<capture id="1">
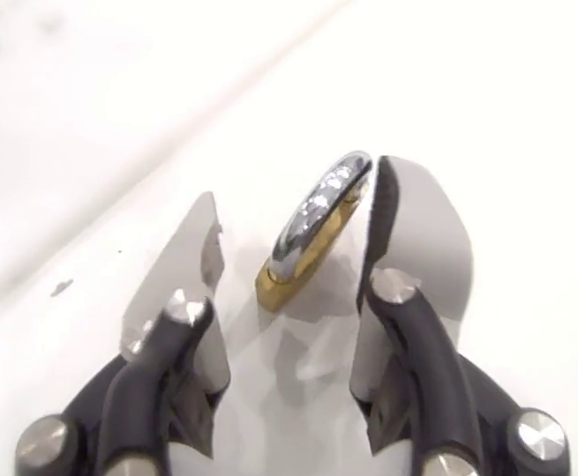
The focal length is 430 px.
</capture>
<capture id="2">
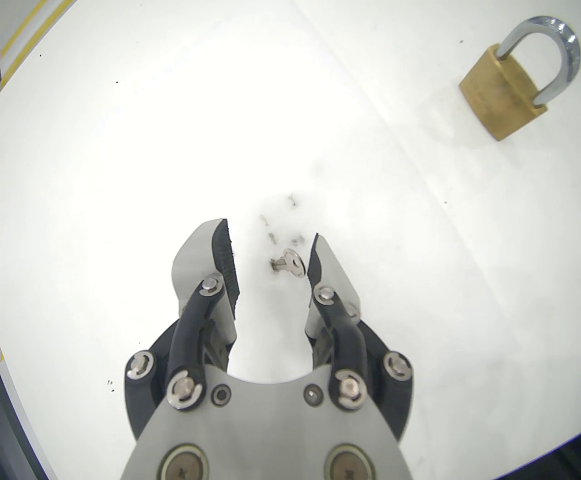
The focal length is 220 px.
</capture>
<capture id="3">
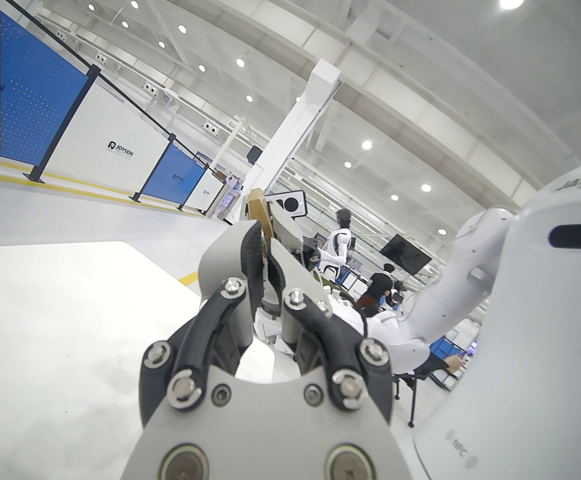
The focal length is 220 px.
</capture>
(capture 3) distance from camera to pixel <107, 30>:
540.2 cm
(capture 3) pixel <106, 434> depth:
24.1 cm
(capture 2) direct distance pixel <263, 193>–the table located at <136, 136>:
12.8 cm
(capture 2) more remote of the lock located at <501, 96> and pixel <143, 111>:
Pixel <143, 111>
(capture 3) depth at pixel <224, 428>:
5.7 cm
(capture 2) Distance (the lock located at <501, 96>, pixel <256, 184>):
15.6 cm
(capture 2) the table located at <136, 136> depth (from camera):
18.4 cm
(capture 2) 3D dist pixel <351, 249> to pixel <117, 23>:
31.0 cm
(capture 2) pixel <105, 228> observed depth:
19.1 cm
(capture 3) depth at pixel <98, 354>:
32.2 cm
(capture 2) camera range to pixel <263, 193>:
16.0 cm
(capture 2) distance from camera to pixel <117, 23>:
19.2 cm
